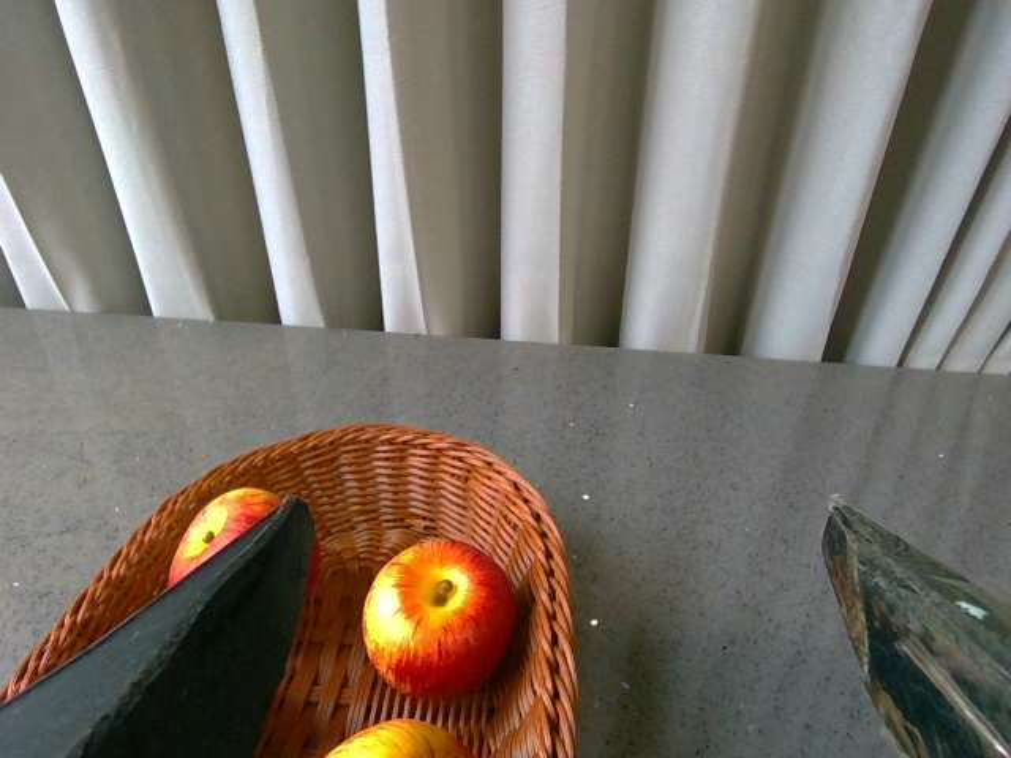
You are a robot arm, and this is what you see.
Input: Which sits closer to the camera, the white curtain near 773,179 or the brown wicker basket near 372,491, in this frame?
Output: brown wicker basket
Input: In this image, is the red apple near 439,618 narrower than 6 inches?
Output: yes
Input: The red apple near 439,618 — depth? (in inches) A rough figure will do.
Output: 11
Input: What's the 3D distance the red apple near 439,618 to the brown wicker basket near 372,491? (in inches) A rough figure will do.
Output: 6
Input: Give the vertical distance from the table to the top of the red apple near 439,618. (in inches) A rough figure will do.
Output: 3
